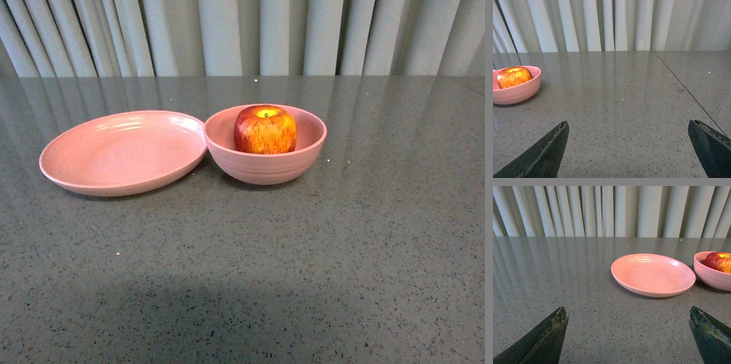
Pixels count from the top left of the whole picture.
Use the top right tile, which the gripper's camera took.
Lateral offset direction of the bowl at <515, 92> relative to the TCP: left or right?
Left
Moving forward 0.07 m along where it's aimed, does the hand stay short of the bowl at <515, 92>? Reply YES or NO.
YES
